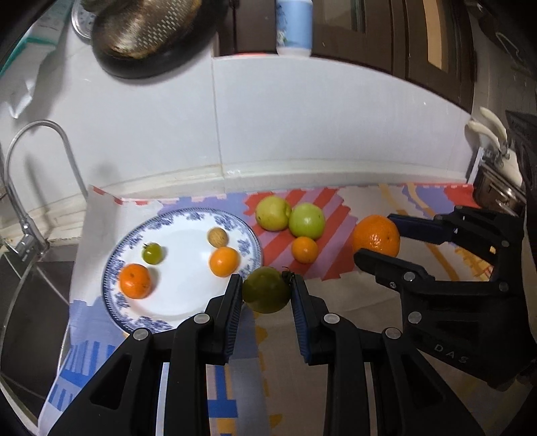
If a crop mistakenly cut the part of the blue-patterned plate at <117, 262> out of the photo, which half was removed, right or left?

Left

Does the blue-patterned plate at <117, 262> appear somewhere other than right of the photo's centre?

Yes

